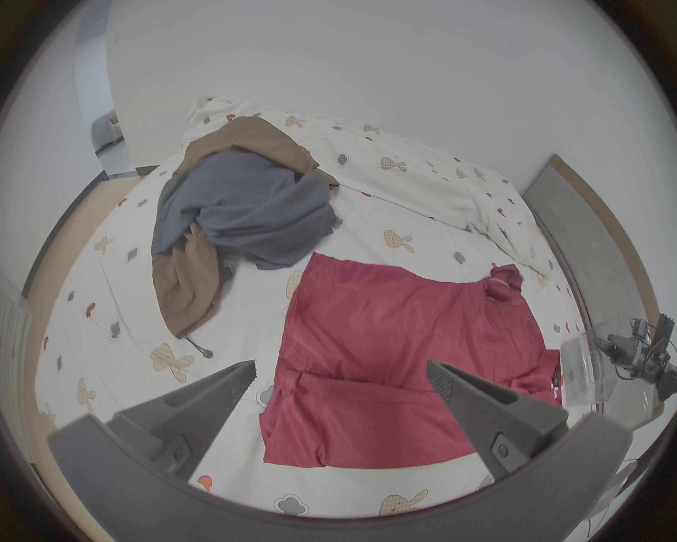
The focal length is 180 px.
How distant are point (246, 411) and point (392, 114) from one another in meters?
1.077

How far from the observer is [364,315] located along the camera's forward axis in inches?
11.54

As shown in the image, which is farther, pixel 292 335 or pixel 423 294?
pixel 423 294

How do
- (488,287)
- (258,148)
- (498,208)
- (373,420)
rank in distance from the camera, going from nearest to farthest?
1. (373,420)
2. (258,148)
3. (488,287)
4. (498,208)

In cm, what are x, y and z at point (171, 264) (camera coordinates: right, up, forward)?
(-31.0, 1.4, 26.6)

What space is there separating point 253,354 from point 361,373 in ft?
0.528

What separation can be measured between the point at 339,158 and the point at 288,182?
0.347m

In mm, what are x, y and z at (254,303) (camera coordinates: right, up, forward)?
(-139, -52, 284)

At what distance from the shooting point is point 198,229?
22.4 cm

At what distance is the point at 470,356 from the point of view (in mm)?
275

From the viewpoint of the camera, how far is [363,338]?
0.897ft

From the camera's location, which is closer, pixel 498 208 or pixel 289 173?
pixel 289 173

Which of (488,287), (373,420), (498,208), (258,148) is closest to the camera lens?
(373,420)

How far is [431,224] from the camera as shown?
1.584 feet

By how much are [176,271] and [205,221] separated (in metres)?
0.130

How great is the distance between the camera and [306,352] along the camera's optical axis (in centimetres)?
25.3

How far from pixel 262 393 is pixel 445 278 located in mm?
415

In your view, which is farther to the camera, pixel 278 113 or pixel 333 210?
pixel 278 113

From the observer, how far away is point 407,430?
0.658ft

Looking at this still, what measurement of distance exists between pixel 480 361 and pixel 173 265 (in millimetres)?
605

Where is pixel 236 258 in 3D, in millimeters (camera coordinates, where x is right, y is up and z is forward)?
(-193, 26, 321)

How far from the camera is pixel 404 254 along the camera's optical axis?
39.8 centimetres

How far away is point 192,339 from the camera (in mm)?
231
